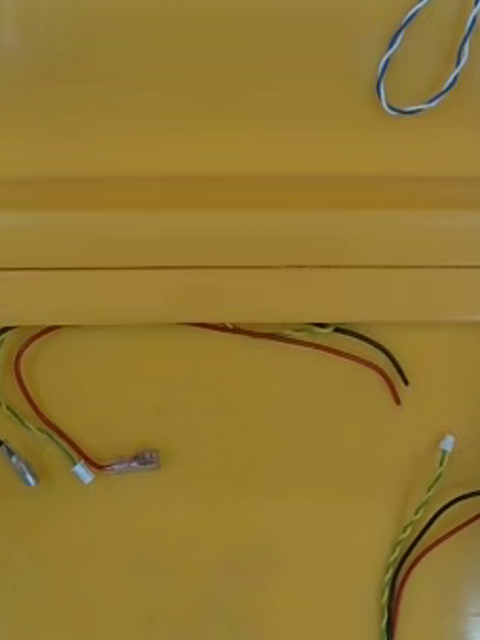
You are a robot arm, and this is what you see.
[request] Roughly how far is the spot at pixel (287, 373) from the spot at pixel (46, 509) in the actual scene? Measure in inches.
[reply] 4.2
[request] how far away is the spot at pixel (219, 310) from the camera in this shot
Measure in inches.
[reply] 8.0
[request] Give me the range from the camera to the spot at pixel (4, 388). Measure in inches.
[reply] 10.7
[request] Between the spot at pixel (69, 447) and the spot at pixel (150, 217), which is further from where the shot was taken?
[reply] spot at pixel (69, 447)
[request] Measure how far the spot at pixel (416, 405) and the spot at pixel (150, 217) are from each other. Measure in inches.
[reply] 5.3
